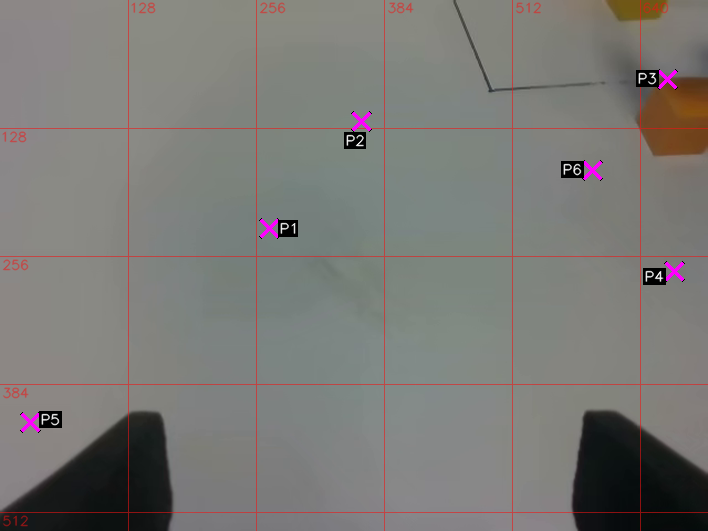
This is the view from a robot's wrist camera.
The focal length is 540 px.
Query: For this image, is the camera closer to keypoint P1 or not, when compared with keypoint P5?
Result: No.
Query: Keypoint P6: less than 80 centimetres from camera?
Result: Yes.
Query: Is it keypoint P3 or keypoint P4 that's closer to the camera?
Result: Keypoint P4.
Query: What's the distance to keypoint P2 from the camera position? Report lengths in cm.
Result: 45.4 centimetres.
